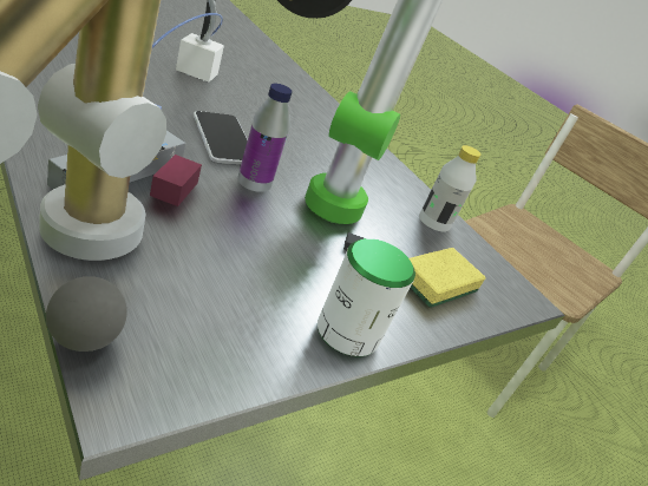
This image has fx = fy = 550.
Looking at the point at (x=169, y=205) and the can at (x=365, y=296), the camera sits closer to the can at (x=365, y=296).
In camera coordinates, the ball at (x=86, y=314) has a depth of 46.2cm.
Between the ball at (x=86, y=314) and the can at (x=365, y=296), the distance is 25.1cm.
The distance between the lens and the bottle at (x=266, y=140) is 75.0cm.
